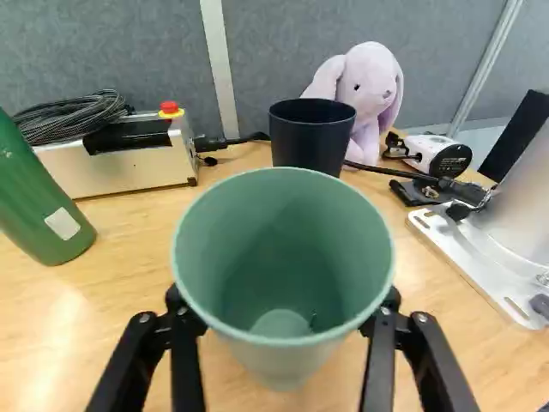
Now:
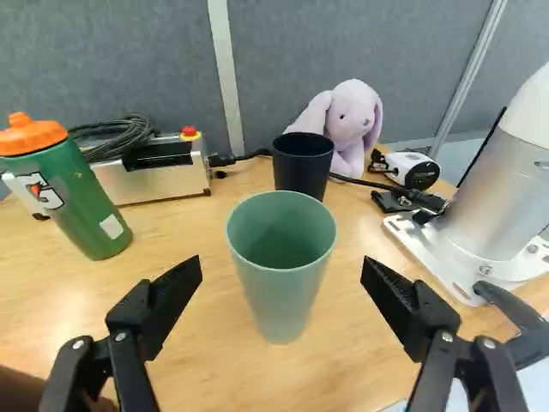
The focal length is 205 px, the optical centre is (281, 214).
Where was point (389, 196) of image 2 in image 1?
[411, 186]
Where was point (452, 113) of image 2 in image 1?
[471, 96]
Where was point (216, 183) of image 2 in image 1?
[204, 171]
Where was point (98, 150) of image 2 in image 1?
[50, 128]
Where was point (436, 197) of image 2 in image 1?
[475, 187]
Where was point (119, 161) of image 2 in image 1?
[79, 142]
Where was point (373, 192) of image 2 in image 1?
[392, 182]
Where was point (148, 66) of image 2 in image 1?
[121, 29]
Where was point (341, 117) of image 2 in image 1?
[356, 87]
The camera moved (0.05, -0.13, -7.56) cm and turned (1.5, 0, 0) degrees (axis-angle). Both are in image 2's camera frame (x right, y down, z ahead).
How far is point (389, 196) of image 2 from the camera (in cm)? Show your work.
Match in image 1: (411, 186)
Lens distortion: small
Corrected for the turn = (411, 186) rotated by (-1.5, 0, 0) degrees = (411, 191)
Shift in x = 411 - 389 = 22 px
Pixels from centre = 411 - 281 = 130 px
Depth = (focal length · move right - pixels from centre · move ahead) / shift = (205 · 0.05 - 130 · (-7.56)) / 22 = (10.25 - (-982.8)) / 22 = 993.05 / 22 = 45.1 cm
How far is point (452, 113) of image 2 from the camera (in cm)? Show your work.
Match in image 1: (471, 96)
Lens distortion: too large to triangulate
Estimated depth ≈ 79.8 cm
